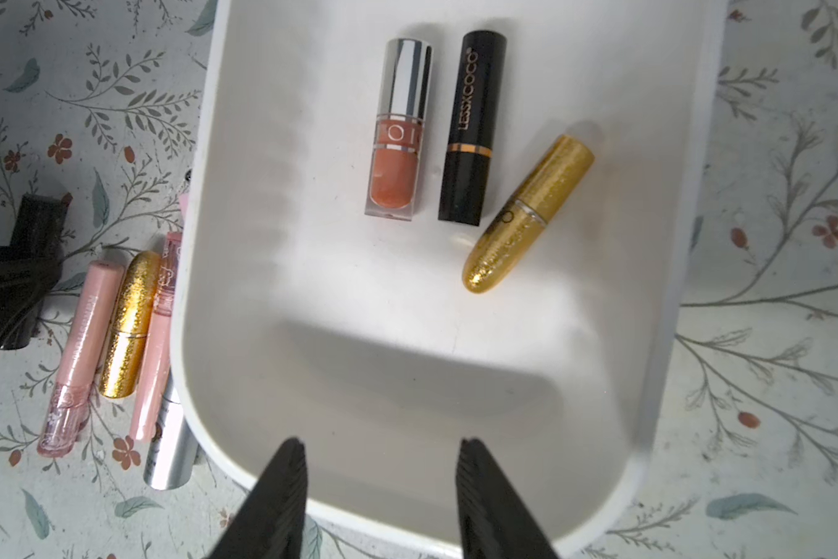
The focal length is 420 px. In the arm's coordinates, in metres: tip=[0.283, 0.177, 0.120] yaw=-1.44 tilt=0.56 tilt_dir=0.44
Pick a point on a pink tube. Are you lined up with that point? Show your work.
Pink tube: at (155, 360)
Where the gripper would land: (432, 355)
Offset right in the image ≈ -0.145 m
Offset up in the image ≈ -0.007 m
Image right, in the arm's axes = (cos(yaw), sin(yaw)) = (cos(-1.44), sin(-1.44)) = (0.130, -0.991)
Image up, in the arm's axes = (-sin(yaw), cos(yaw)) = (0.991, 0.130)
Move = offset right * image right + offset up * image up = -0.145 * (0.130, -0.991) + (-0.007) * (0.991, 0.130) = (-0.026, 0.143) m
Target = tip + move = (0.283, 0.177) + (-0.026, 0.143) = (0.257, 0.320) m
Distance to move = sqrt((-0.026)^2 + 0.143^2) = 0.145 m
Lined up (within 0.02 m)? 0.145 >= 0.02, so no
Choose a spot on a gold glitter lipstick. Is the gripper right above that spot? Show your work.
Gold glitter lipstick: at (535, 202)
Where the gripper would land: (432, 355)
Offset right in the image ≈ 0.046 m
Offset up in the image ≈ 0.067 m
Image right, in the arm's axes = (cos(yaw), sin(yaw)) = (cos(-1.44), sin(-1.44)) = (0.130, -0.991)
Image up, in the arm's axes = (-sin(yaw), cos(yaw)) = (0.991, 0.130)
Move = offset right * image right + offset up * image up = 0.046 * (0.130, -0.991) + 0.067 * (0.991, 0.130) = (0.072, -0.037) m
Target = tip + move = (0.283, 0.177) + (0.072, -0.037) = (0.355, 0.140) m
Distance to move = sqrt(0.072^2 + (-0.037)^2) = 0.081 m
Lined up (within 0.02 m)? 0.081 >= 0.02, so no
